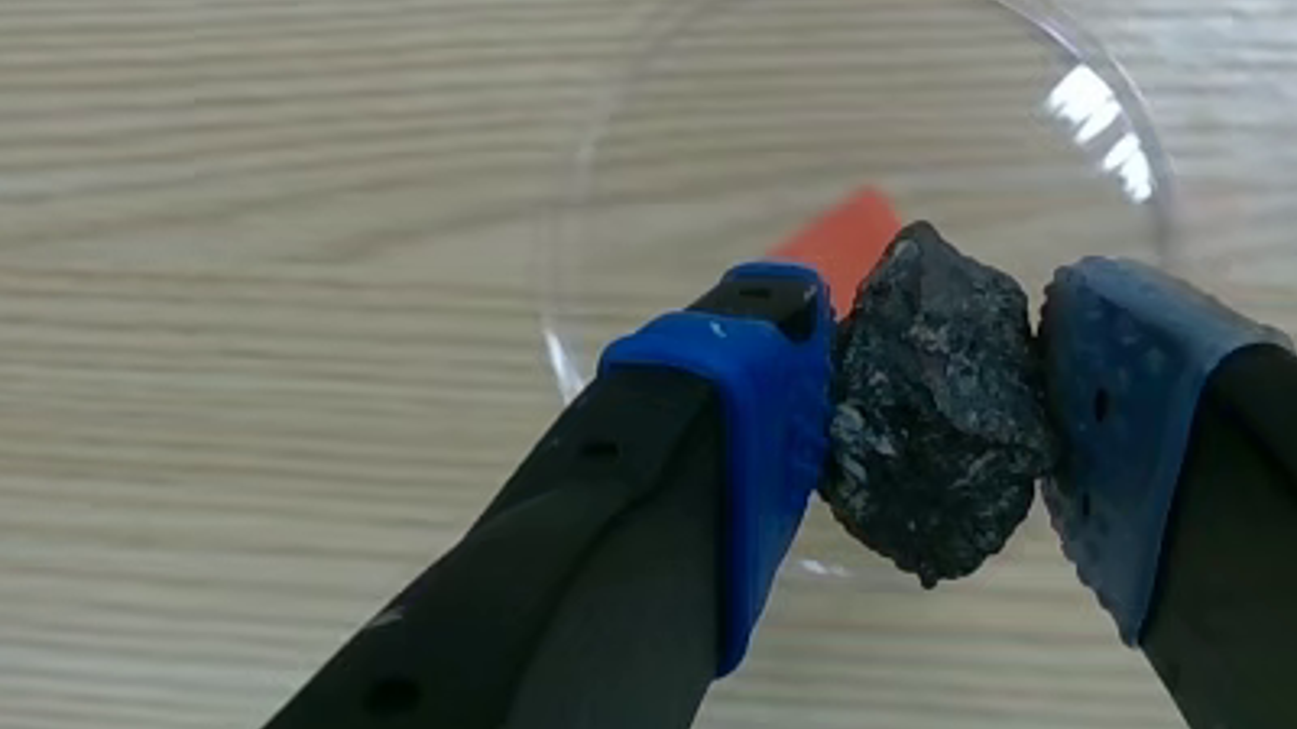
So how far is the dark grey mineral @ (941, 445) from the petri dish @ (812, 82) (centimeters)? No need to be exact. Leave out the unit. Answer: 7
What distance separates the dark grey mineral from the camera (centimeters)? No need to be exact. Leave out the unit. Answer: 14
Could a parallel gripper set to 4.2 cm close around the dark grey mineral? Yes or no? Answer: yes
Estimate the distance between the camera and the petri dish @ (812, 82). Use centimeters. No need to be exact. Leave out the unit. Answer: 19
